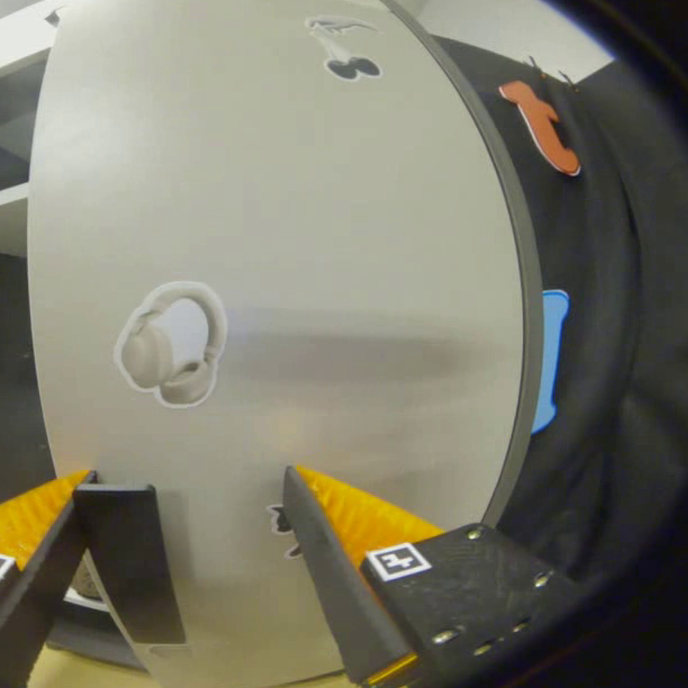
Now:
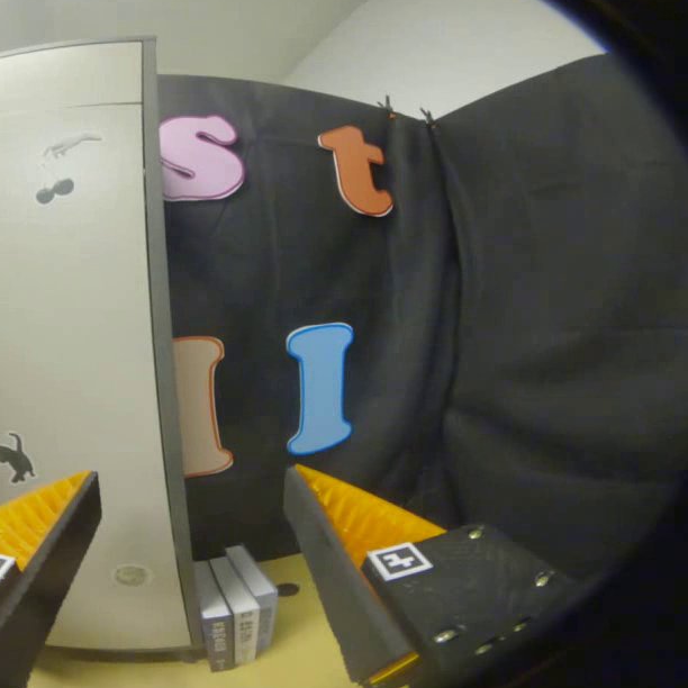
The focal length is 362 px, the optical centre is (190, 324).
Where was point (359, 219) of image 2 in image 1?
[558, 177]
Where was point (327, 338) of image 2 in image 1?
[554, 307]
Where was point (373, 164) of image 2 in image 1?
[552, 121]
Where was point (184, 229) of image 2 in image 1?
hidden
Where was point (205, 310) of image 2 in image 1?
hidden
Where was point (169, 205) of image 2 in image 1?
hidden
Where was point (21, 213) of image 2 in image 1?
[312, 90]
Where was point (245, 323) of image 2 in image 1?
hidden
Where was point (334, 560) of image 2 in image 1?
on the gripper
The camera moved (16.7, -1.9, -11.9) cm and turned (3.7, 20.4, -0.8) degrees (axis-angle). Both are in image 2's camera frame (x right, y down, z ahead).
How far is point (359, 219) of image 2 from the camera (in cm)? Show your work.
Match in image 1: (558, 177)
Lens distortion: too large to triangulate
Depth by eye ≈ 72.9 cm
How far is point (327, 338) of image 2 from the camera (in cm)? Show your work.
Match in image 1: (554, 307)
Lens distortion: too large to triangulate
Depth by eye ≈ 72.4 cm
